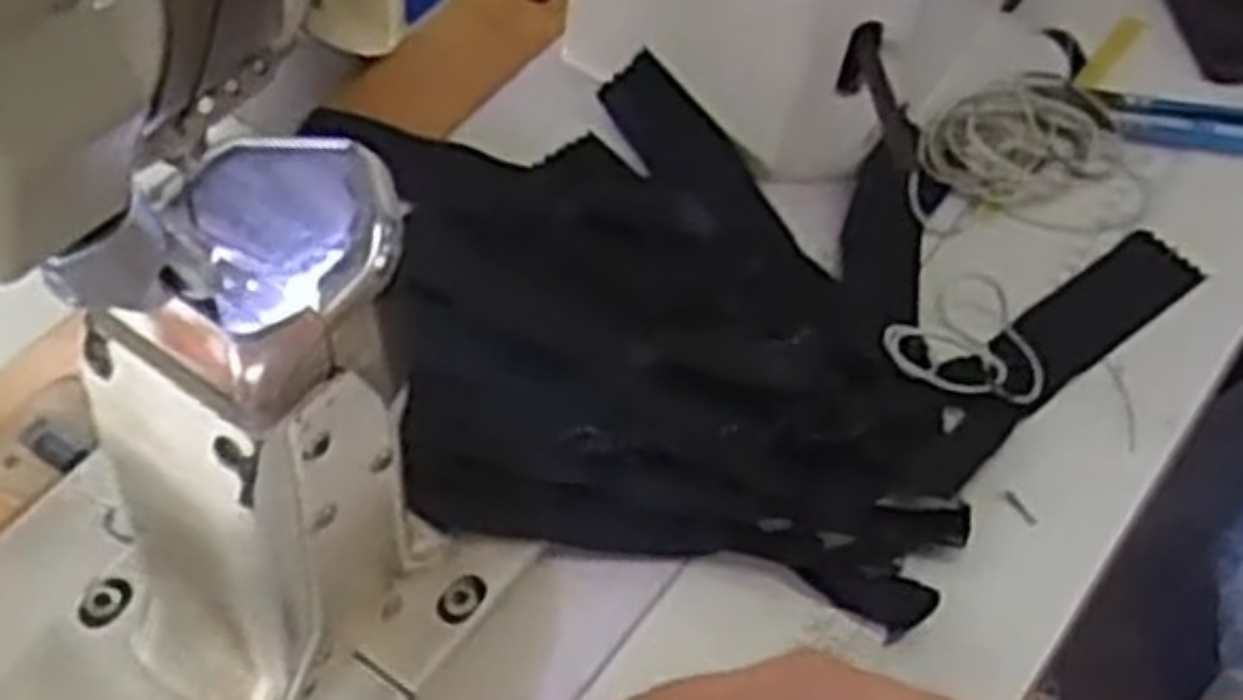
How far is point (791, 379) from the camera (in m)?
0.499
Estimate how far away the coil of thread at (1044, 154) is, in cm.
59.2
